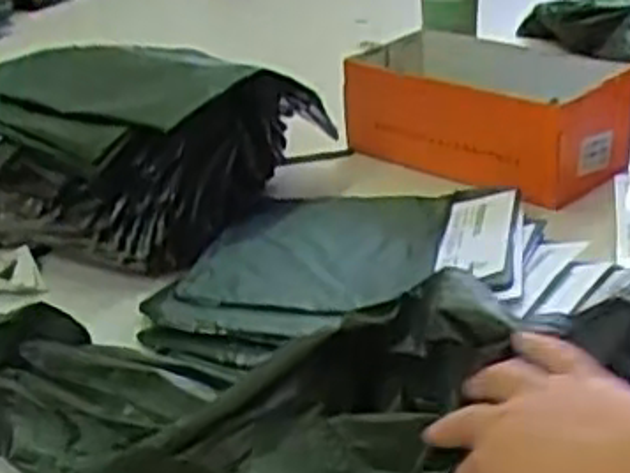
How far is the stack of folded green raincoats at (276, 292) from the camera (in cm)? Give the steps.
Edge pixels: (140, 343), (449, 196)
True size ~ 32.1 cm
Apparent size = sqrt((449 - 140)**2 + (343 - 196)**2) = 342 px
Focal length ~ 1020 px
Depth = focal length * true size / apparent size = 1020 * 32.1 / 342 = 95.7 cm
